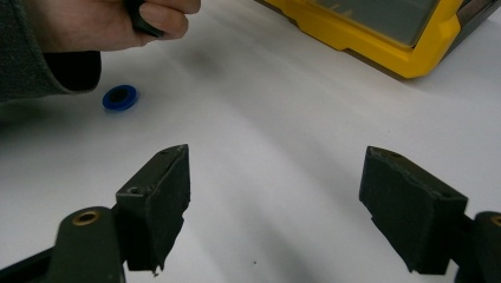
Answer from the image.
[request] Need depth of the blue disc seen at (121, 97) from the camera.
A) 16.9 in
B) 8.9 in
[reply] B
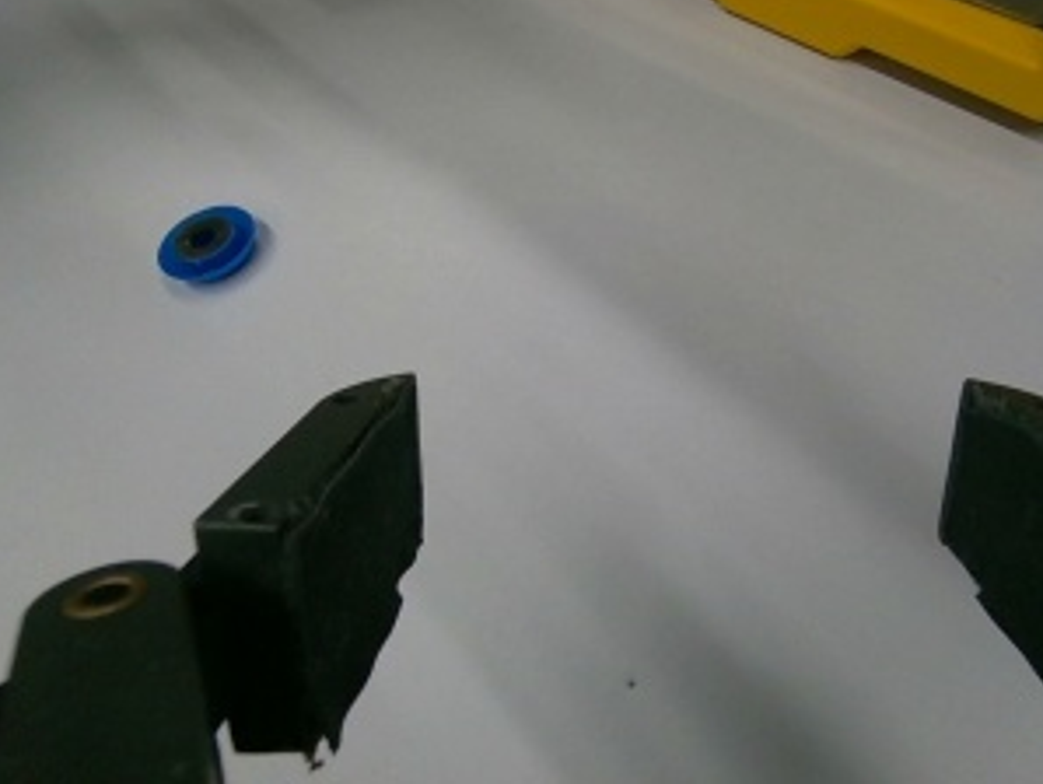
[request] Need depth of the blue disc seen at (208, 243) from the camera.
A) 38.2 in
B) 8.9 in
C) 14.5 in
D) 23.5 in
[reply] B
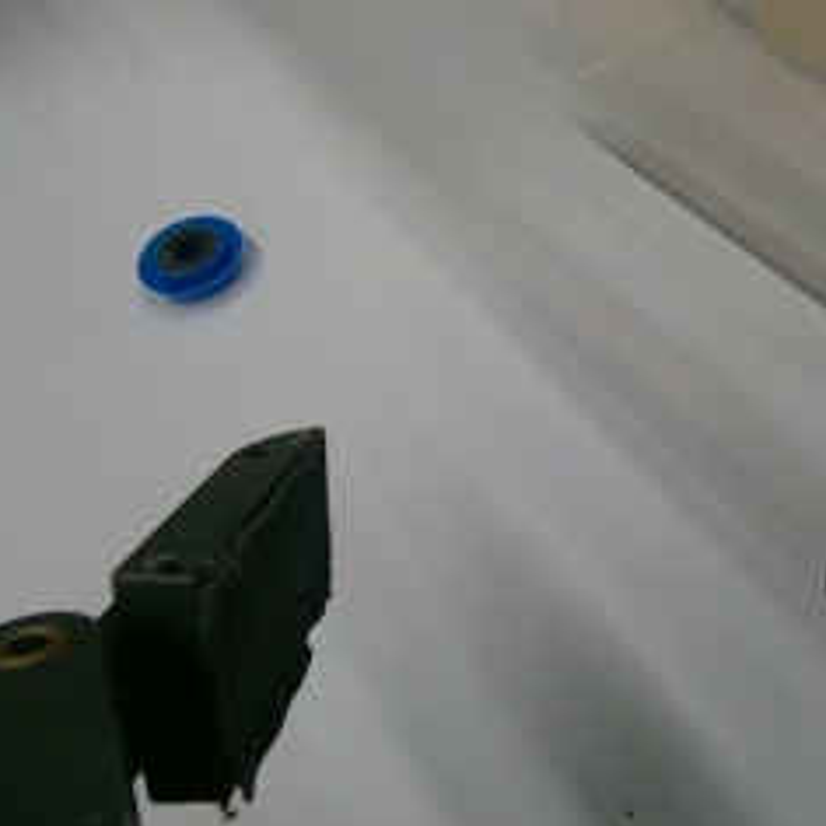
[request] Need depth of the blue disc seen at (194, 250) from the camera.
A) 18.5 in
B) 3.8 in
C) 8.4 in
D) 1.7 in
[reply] C
